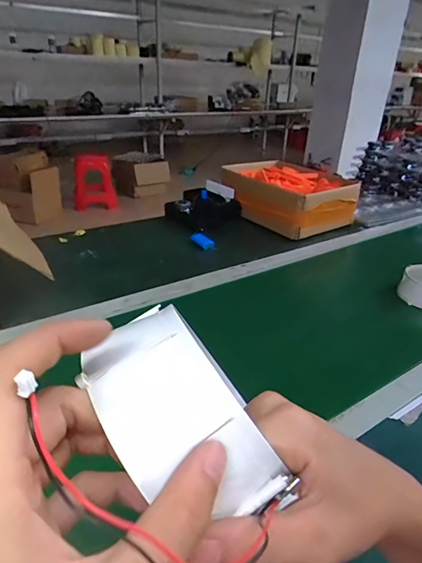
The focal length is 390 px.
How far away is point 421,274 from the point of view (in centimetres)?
83.0

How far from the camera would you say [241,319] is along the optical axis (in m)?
0.978

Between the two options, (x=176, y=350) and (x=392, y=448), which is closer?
(x=176, y=350)

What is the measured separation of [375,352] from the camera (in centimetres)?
85.5

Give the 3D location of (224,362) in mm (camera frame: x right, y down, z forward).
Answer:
(36, 215, 1046)

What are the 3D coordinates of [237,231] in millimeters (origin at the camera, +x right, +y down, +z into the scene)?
(79, -145, 1149)

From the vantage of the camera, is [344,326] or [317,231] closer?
[344,326]

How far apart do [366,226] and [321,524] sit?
114.9 cm

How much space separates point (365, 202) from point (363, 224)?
16.2 cm

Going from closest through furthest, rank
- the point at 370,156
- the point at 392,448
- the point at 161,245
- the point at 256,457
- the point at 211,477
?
the point at 211,477 < the point at 256,457 < the point at 392,448 < the point at 161,245 < the point at 370,156

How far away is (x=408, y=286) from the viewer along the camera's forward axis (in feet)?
2.792

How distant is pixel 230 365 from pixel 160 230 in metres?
0.413

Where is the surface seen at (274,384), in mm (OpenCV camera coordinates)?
(161, 263, 1005)

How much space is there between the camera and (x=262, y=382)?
1.018 metres

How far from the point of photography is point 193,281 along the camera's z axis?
85.0 cm

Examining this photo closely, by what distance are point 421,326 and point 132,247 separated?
2.363 ft

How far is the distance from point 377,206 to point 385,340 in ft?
1.972

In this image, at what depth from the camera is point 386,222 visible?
4.129 feet

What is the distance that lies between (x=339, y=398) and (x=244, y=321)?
11.38 inches

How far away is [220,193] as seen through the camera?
4.092ft

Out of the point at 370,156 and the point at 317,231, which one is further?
the point at 370,156

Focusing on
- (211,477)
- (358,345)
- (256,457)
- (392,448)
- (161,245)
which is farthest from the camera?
(161,245)

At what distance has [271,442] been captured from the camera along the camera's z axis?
168 millimetres
